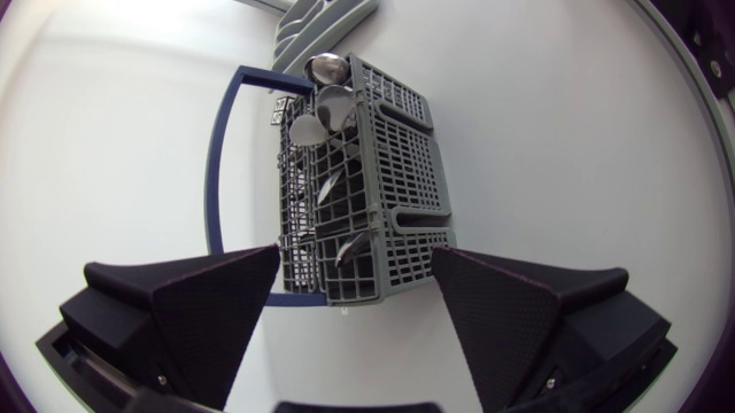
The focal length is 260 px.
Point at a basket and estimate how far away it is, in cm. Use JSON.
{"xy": [386, 200], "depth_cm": 19.4}
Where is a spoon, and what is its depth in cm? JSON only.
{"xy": [327, 68], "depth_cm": 21.5}
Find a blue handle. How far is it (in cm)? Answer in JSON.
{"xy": [254, 76], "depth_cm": 21.8}
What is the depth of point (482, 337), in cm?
6.6
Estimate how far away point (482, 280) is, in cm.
7.0
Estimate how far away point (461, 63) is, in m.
0.26
